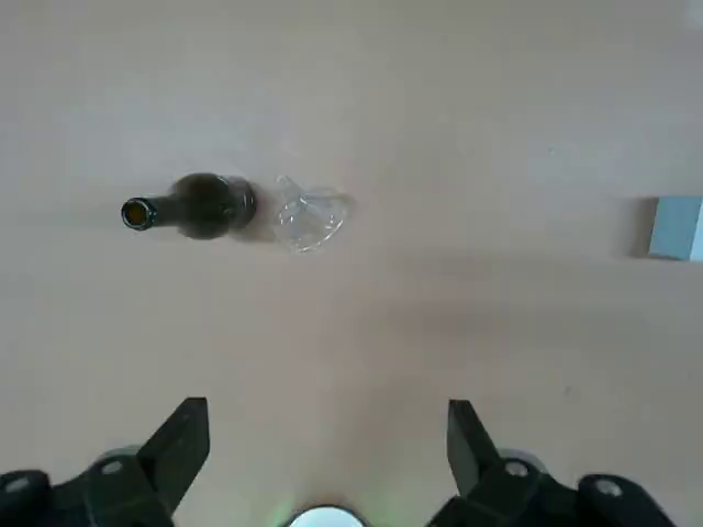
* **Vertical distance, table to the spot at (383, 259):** 0.0 inches
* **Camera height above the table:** 26.1 inches
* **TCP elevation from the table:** 20.4 inches
